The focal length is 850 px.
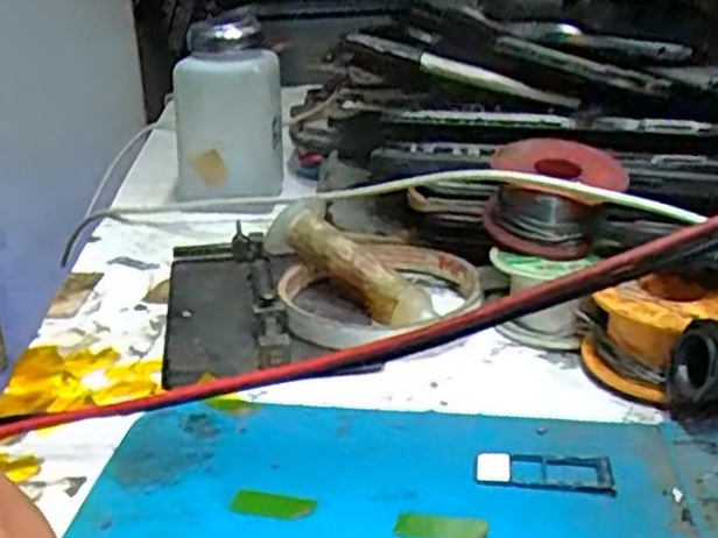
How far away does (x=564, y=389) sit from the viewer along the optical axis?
300 mm

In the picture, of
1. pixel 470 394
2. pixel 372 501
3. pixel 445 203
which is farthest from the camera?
pixel 445 203

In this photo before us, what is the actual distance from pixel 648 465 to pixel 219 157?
0.305m

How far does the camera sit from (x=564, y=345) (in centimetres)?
31.5

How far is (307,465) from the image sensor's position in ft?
0.830

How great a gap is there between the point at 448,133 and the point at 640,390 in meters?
0.160

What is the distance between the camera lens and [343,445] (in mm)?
261

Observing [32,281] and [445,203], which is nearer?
[445,203]

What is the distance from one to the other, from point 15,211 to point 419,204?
1.276m

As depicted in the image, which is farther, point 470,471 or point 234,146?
point 234,146

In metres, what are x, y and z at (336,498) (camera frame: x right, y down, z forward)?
(-0.006, 0.065, 0.239)

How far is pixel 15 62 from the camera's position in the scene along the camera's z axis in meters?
1.450

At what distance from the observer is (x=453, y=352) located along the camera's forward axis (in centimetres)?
31.6

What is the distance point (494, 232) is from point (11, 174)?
52.01 inches

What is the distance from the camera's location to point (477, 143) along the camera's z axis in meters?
0.383

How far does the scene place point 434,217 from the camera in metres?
0.372

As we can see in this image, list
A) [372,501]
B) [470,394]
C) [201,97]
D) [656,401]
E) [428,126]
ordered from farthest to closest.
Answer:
[201,97] → [428,126] → [470,394] → [656,401] → [372,501]

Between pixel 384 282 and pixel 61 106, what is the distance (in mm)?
1276

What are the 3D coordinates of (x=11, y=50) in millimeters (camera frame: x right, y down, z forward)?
(-595, -374, 1448)

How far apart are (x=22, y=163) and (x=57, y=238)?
0.469 feet

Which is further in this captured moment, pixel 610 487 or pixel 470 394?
pixel 470 394

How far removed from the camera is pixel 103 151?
146.8 centimetres

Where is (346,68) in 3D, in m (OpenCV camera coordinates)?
(-0.010, -0.158, 0.668)
